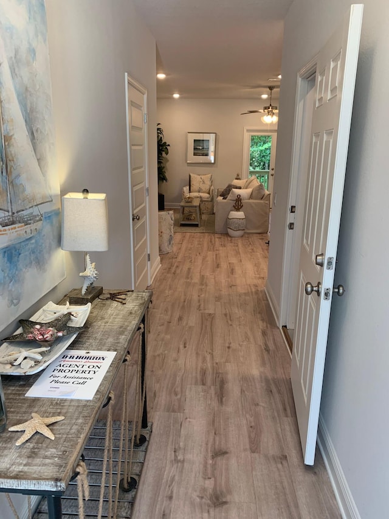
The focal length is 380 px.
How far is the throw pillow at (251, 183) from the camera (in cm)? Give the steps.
Edge pixels: (243, 188), (257, 178)
True size ~ 35.2 cm
Size in pixels = sqrt((257 - 243)**2 + (188 - 178)**2) = 17 px
Depth = focal length * true size / size in pixels = 380 * 35.2 / 17 = 786.8 cm
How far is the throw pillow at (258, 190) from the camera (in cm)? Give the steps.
Edge pixels: (259, 183), (259, 200)
True size ~ 31.2 cm
Size in pixels = 200 - 183 = 17 px
Depth = focal length * true size / size in pixels = 380 * 31.2 / 17 = 697.4 cm
